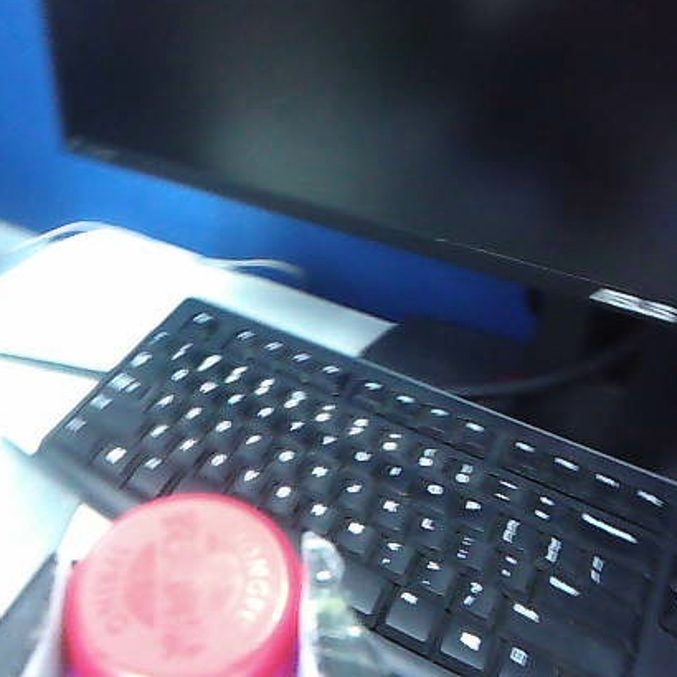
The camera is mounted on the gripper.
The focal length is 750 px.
(1) The distance from the gripper fingertips to the cap at column 182, row 585 is what?
Solution: 0.4 inches
